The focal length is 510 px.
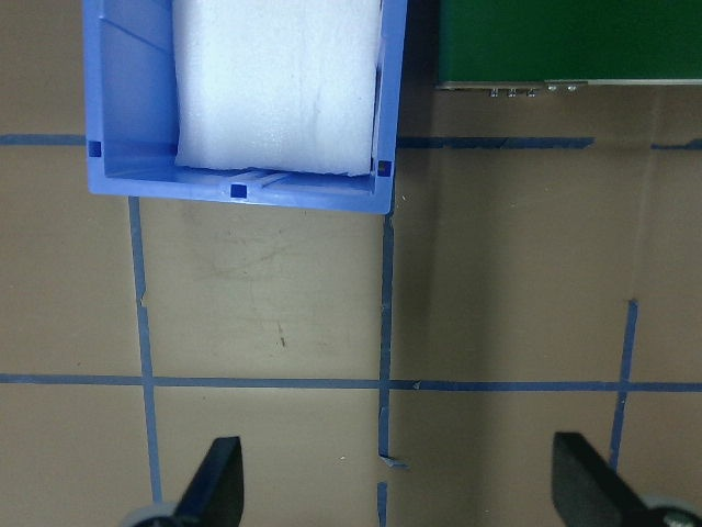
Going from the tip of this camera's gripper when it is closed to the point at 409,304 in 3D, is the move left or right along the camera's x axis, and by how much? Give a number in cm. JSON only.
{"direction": "right", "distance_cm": 4.2}

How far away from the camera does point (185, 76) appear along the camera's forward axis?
421 millimetres

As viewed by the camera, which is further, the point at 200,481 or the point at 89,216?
the point at 89,216

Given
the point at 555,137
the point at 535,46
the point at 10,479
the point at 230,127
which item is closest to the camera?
the point at 535,46

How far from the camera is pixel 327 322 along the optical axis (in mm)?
501

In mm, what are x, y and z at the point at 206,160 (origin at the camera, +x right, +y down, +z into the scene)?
(-126, -90, 436)

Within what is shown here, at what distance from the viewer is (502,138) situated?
0.461 meters

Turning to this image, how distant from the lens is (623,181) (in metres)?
0.468

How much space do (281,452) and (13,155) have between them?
1.273 ft

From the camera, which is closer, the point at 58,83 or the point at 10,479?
the point at 58,83

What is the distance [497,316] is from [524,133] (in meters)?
0.174

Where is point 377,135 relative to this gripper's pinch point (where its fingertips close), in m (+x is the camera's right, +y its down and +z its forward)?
(0.003, -0.143, 0.175)

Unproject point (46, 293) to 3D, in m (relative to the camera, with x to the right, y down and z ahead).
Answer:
(-0.302, 0.028, 0.499)

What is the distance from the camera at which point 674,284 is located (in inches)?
19.25

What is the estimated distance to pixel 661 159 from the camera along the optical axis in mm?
464

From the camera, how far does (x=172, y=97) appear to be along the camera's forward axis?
16.81 inches

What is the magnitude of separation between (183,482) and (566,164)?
50.3cm

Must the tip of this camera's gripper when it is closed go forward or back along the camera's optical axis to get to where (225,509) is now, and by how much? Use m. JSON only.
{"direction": "back", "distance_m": 0.032}

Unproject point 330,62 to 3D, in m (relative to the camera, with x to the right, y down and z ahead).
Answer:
(-0.019, -0.167, 0.417)

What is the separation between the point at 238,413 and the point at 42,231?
26.1 centimetres

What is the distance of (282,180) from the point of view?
0.401 meters

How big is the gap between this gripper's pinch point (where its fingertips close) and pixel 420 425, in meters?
0.384

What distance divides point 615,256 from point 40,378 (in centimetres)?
58.5

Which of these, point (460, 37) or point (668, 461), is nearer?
point (460, 37)

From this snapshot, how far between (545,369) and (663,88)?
28.0cm

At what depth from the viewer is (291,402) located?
52.1 centimetres

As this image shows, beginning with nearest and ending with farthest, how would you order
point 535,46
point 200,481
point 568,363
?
point 200,481
point 535,46
point 568,363
